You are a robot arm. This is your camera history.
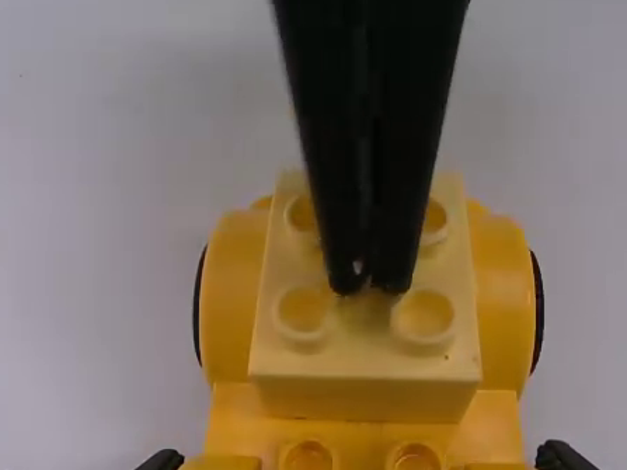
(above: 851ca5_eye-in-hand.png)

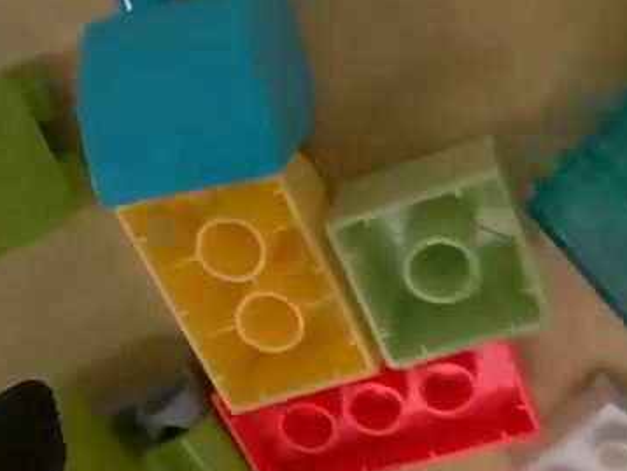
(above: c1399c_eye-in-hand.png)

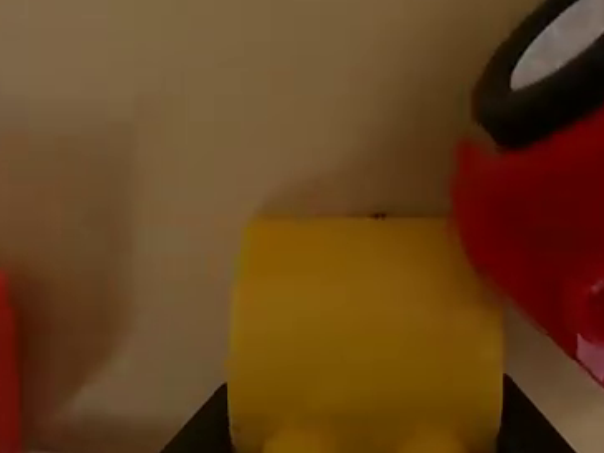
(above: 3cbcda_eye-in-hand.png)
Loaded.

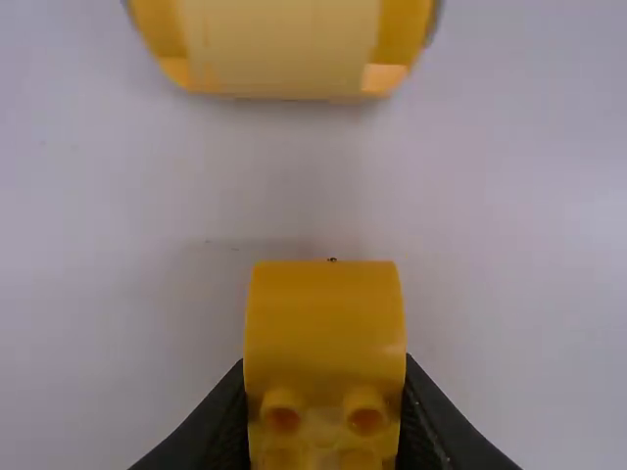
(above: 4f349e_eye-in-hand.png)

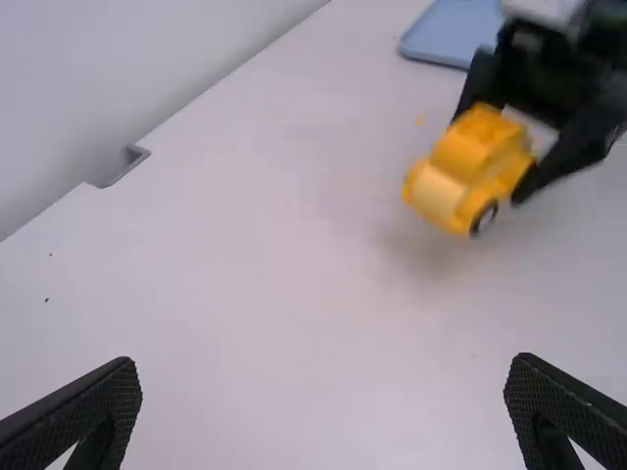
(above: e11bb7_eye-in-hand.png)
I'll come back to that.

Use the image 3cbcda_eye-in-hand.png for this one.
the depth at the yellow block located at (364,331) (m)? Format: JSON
{"answer_m": 0.073}

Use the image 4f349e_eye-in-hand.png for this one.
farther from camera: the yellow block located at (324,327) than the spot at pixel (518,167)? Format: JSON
{"answer": false}

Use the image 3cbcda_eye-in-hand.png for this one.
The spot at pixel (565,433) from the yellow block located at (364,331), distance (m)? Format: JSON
{"answer_m": 0.047}

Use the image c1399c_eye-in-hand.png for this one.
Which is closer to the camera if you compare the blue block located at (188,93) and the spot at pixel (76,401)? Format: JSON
{"answer": "blue block located at (188,93)"}

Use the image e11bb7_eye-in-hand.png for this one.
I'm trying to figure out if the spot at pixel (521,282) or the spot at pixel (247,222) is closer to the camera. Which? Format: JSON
{"answer": "spot at pixel (521,282)"}

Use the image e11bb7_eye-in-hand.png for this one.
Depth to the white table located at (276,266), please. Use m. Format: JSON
{"answer_m": 0.308}

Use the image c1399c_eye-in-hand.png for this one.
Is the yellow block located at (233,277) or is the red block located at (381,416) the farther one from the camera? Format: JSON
{"answer": "red block"}

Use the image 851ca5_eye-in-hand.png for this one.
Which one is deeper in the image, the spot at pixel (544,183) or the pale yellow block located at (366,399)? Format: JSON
{"answer": "spot at pixel (544,183)"}

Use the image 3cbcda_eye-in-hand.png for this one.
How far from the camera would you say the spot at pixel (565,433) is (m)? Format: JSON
{"answer_m": 0.098}

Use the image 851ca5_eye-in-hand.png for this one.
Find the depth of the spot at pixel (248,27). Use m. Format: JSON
{"answer_m": 0.187}

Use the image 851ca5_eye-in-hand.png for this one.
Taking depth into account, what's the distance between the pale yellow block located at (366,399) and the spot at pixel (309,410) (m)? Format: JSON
{"answer_m": 0.010}

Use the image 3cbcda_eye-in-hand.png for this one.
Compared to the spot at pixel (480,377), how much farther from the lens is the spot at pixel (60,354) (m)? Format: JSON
{"answer_m": 0.030}

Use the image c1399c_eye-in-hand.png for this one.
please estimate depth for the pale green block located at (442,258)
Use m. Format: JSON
{"answer_m": 0.129}

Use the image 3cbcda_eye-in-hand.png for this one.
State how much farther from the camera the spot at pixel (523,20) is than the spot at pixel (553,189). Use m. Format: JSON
{"answer_m": 0.021}

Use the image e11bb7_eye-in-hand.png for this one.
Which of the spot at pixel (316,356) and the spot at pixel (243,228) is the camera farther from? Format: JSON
{"answer": "spot at pixel (243,228)"}

